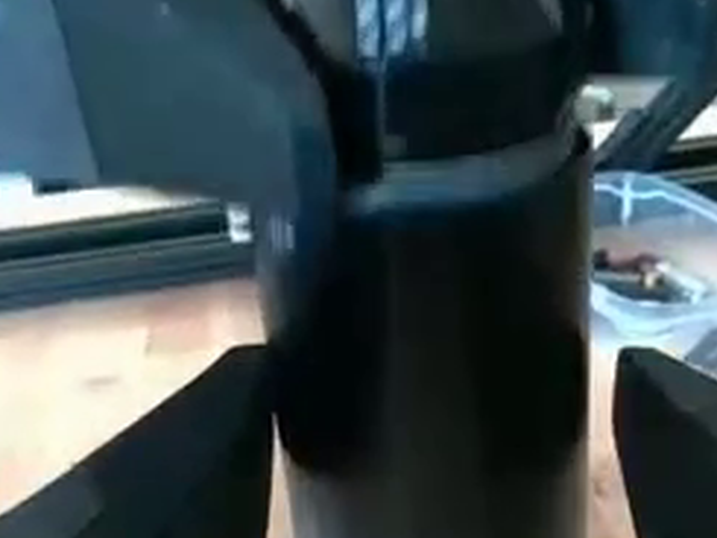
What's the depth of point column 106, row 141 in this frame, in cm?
Approx. 9.7 cm
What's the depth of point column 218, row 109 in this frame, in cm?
Approx. 8.7 cm
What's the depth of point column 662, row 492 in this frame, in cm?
Approx. 9.6 cm
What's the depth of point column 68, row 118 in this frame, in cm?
Approx. 10.0 cm
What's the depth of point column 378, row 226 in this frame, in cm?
Approx. 8.6 cm
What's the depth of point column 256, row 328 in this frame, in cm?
Approx. 49.0 cm
